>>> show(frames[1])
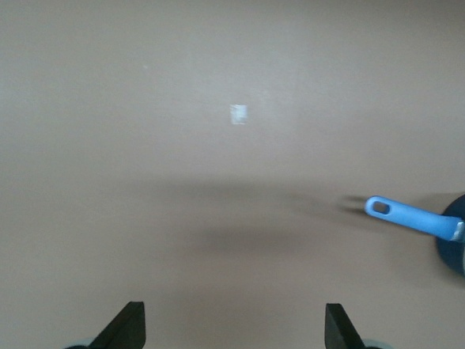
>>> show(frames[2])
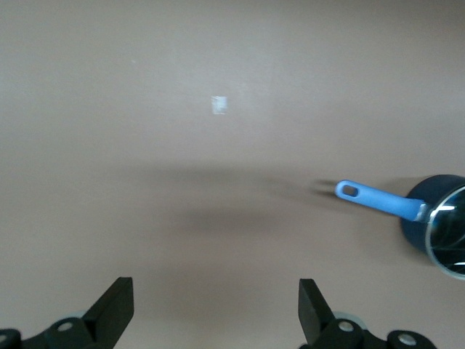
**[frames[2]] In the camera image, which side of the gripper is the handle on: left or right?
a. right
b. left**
a. right

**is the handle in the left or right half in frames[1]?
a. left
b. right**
b. right

